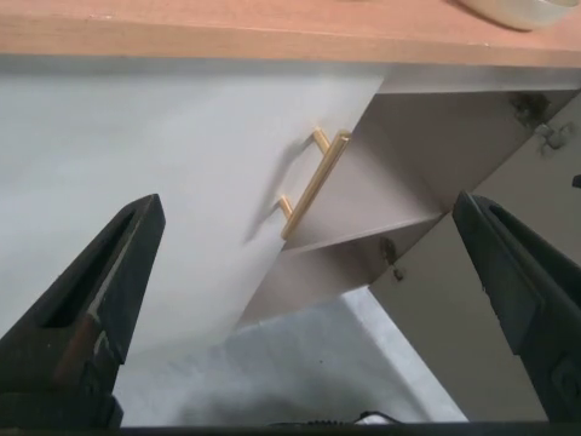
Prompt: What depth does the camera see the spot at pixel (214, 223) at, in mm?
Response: approx. 366 mm

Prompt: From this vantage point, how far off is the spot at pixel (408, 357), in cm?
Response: approx. 101.2 cm

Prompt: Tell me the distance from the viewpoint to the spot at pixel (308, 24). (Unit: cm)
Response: approx. 21.6 cm

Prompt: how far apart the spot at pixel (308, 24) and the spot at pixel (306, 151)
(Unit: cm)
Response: approx. 13.0 cm

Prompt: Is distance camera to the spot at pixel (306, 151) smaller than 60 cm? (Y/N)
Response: Y

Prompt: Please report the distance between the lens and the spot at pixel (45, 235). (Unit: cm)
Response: approx. 26.8 cm

